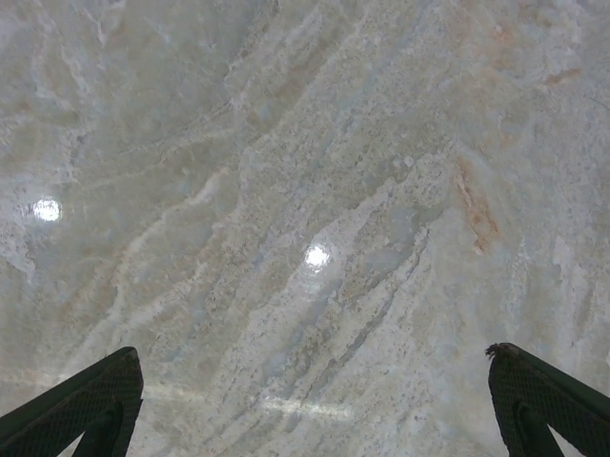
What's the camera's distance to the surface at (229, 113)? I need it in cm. Around 20 cm.
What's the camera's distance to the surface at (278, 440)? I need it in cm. Around 19 cm.
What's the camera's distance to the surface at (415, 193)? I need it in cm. Around 21 cm.
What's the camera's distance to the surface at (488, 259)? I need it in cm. Around 22 cm.
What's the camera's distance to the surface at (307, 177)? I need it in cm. Around 20 cm.
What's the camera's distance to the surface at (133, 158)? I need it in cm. Around 19 cm.
